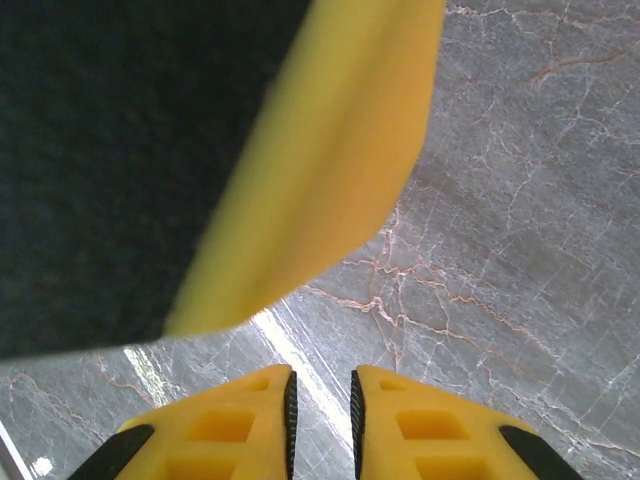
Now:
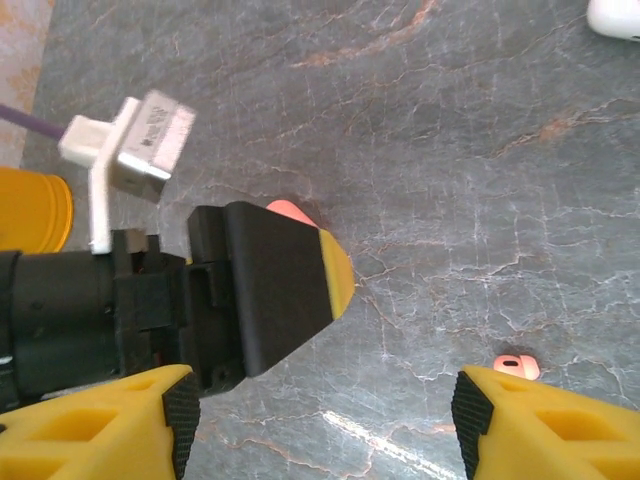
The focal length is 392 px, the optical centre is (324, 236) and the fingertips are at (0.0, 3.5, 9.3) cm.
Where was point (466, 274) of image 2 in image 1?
[555, 418]
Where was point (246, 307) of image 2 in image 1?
out of view
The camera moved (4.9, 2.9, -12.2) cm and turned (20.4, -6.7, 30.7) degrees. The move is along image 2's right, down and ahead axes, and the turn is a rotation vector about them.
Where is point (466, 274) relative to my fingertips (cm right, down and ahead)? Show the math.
Match in image 1: (555, 418)
Lens distortion: small
Corrected for the turn = (555, 418) rotated by (-20.4, 6.7, -30.7) degrees = (805, 427)
Disparity in x = 805 - 466 = 339 px
Pixels from centre = 805 - 324 = 481 px
Depth = (focal length * move right - pixels from centre * move ahead) / disparity = (392 * 4.9 - 481 * (-12.2)) / 339 = (1920.8 - (-5868.2)) / 339 = 7789 / 339 = 23.0 cm
Right of the camera = (x - centre x) * depth / focal length = (466 - 324) * 23.0 / 392 = 8.3 cm
Down from the camera = (y - centre y) * depth / focal length = (274 - 236) * 23.0 / 392 = 2.2 cm
Offset = (right, down, depth) - fingertips = (8.3, 2.2, 23.0) - (0.0, 3.5, 9.3) = (8.3, -1.3, 13.7) cm
Is that point where the fingertips would close? no
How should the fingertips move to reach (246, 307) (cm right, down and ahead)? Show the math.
Match in image 1: out of view, so can't triangulate
Depth ~ 12.7 cm
Right of the camera = (x - centre x) * depth / focal length = (246 - 324) * 12.7 / 392 = -2.5 cm
Down from the camera = (y - centre y) * depth / focal length = (307 - 236) * 12.7 / 392 = 2.3 cm
Offset = (right, down, depth) - fingertips = (-2.5, 2.3, 12.7) - (0.0, 3.5, 9.3) = (-2.5, -1.2, 3.4) cm
Is that point where the fingertips would close? no
